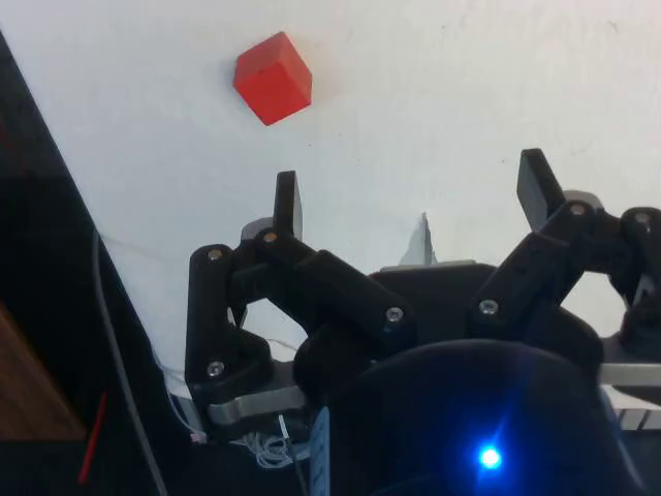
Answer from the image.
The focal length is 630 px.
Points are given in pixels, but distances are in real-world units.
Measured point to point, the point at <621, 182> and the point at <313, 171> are 32.6 cm apart.
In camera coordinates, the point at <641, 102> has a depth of 60.1 cm.
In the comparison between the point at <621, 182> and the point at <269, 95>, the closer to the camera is the point at <269, 95>.
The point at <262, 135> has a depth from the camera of 63.5 cm.
